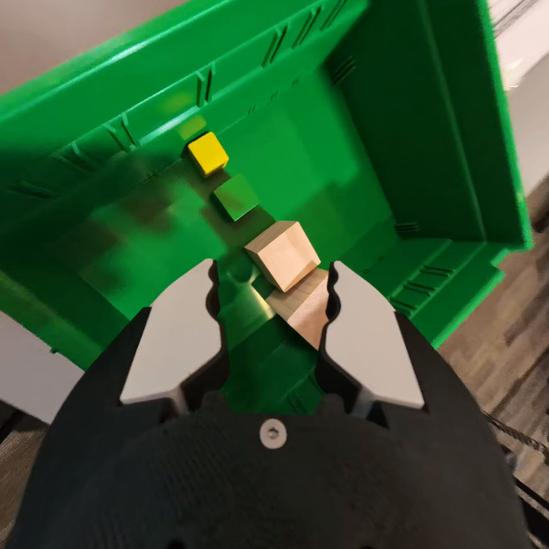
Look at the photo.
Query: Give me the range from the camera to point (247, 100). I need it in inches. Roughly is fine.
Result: 6 in
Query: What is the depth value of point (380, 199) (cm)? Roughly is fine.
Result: 24 cm
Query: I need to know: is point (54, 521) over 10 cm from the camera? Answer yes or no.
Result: no
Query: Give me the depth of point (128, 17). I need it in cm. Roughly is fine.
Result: 15 cm
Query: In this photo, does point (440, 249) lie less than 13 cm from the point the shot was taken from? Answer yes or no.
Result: no
